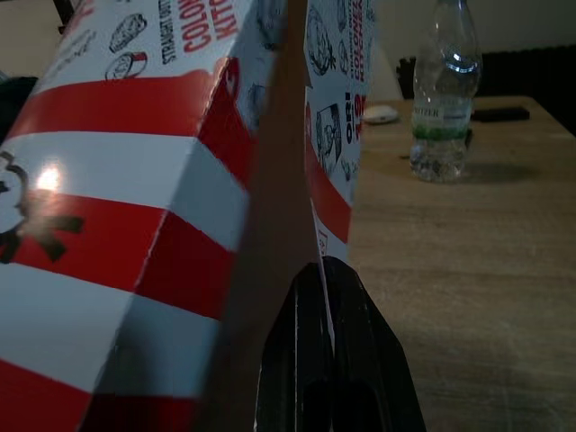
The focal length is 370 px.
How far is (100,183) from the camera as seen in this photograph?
0.258 ft

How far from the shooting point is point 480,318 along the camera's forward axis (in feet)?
0.871

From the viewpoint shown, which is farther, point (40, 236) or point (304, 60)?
point (304, 60)

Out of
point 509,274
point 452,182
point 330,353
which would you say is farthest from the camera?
point 452,182

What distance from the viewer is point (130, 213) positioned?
7.3 cm

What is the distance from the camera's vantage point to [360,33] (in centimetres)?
17.9

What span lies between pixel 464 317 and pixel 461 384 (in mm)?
58

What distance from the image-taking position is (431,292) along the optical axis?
11.53 inches

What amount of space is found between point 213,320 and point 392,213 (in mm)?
341

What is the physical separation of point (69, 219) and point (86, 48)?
54 millimetres

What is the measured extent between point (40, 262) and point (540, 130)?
2.133 ft

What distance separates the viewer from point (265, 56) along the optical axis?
0.096 metres

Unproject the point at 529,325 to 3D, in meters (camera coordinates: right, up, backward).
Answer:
(0.173, -0.081, -0.255)

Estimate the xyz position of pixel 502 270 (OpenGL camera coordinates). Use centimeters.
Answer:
(18.3, -5.0, -30.5)

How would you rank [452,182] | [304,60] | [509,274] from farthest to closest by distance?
[452,182] > [509,274] > [304,60]

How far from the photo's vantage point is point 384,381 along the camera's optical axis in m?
0.064

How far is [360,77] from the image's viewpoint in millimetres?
180

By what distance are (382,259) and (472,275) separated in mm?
76

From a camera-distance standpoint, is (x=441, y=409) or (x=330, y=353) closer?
(x=330, y=353)

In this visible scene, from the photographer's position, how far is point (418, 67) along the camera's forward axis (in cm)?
40.1

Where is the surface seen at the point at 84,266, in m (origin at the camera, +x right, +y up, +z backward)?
(-0.040, -0.011, -0.072)

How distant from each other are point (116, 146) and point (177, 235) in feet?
0.091

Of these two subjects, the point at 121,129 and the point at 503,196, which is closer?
the point at 121,129
